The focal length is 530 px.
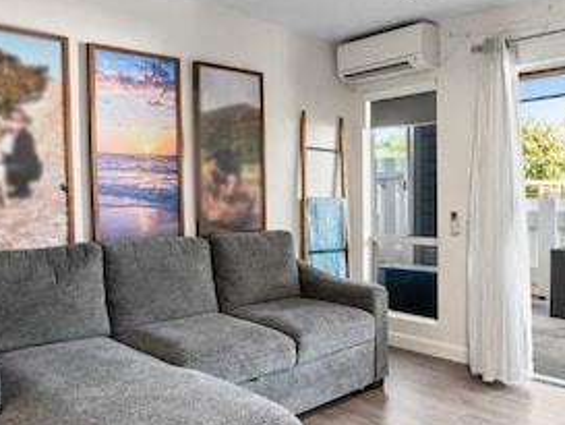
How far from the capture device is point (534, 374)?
11.5 ft

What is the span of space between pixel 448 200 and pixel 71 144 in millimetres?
2541

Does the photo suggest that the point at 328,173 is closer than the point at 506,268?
No

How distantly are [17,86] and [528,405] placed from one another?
3282 millimetres

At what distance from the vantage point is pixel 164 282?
3.02m

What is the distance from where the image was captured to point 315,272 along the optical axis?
3595 mm

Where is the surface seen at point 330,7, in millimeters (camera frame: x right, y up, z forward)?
(336, 1383, 3482)

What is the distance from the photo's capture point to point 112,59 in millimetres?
3088

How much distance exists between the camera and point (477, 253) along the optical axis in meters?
3.50

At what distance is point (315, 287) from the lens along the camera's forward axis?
3.52 metres

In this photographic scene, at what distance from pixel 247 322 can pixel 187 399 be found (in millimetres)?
1152

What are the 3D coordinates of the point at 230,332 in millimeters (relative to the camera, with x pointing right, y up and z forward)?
(-248, -605, 2721)

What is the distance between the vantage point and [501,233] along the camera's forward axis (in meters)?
3.34

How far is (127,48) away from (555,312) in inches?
182

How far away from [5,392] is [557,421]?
8.61ft

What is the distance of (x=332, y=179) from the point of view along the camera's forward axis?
434 cm

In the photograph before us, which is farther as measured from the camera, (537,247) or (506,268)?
(537,247)

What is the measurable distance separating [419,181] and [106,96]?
2.39 metres

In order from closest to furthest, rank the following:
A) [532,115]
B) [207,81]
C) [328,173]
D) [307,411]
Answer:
[307,411]
[207,81]
[328,173]
[532,115]

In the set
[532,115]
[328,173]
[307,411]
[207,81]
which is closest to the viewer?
[307,411]

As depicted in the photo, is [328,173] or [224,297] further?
[328,173]

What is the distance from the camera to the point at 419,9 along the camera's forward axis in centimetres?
351

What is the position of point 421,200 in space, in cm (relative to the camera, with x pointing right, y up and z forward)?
(112, 10, 411)
